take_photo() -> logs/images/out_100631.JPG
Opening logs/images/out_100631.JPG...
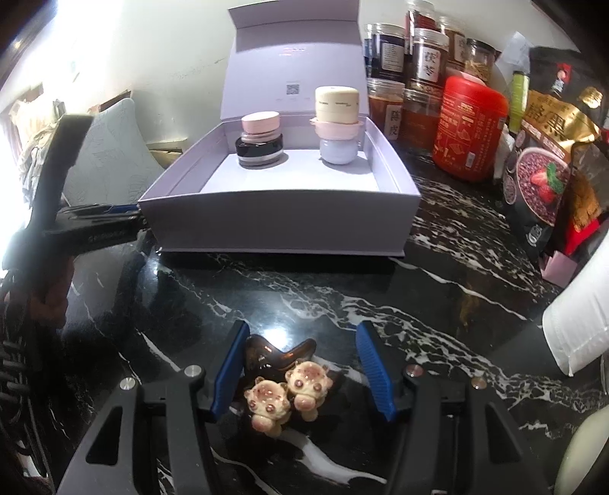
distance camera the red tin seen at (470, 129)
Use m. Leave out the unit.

0.213

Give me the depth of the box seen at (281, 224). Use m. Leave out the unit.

0.166

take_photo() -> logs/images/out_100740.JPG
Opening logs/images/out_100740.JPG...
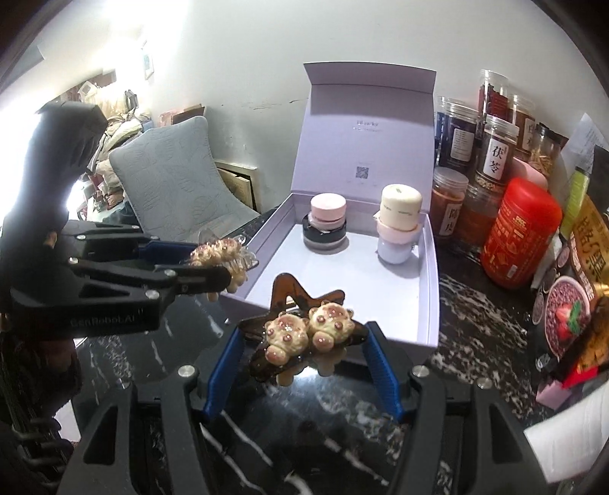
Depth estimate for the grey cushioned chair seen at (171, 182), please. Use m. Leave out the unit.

0.741

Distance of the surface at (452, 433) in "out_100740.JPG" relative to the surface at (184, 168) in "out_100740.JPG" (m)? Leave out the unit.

1.019

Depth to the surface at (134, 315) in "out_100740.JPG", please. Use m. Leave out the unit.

0.081

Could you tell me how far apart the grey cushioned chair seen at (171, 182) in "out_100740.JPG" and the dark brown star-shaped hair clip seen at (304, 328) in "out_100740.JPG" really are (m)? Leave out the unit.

0.876

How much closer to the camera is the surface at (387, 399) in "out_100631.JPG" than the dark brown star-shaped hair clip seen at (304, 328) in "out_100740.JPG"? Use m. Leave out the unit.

0.028

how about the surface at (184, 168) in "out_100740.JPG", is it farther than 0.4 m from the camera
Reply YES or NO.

YES

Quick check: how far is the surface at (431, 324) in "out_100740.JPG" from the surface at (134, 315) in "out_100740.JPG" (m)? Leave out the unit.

0.221

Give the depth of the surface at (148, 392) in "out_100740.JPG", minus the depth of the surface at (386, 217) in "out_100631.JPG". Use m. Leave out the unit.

-0.090

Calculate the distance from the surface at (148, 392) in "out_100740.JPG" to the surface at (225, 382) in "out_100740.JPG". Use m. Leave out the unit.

0.033

